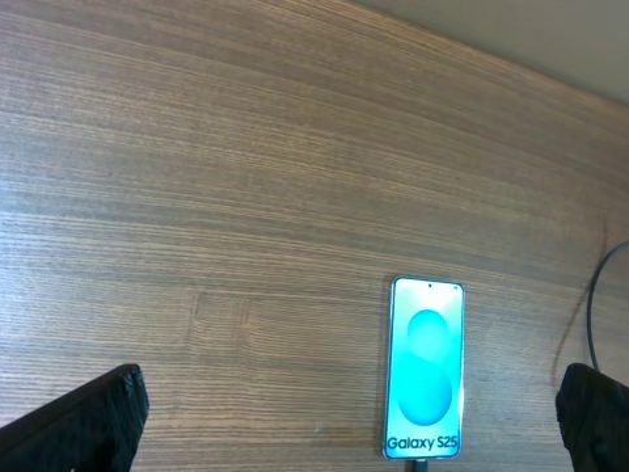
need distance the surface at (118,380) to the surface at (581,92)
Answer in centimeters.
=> Approx. 56 cm
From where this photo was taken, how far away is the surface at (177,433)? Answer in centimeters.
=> Approx. 30 cm
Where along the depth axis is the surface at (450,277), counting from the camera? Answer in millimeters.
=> Approx. 381 mm
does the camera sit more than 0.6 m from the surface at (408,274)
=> No
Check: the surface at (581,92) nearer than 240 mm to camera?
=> No
